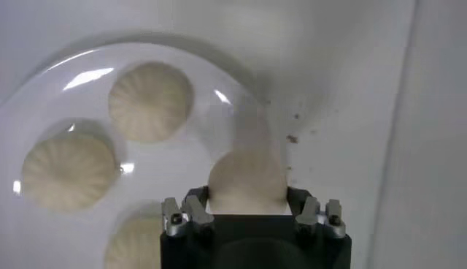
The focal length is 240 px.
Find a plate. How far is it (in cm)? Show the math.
Pixel: (49, 239)
Opposite edges: (46, 69), (146, 207)
Span in pixels = √((146 - 46)² + (207 - 69)²) = 170 px
True span ≈ 18.0 cm
Depth = focal length · true span / span in pixels = 240 · 18.0 / 170 = 25.4 cm
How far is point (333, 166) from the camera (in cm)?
33.4
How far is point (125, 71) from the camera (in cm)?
26.2
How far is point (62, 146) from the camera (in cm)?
24.8
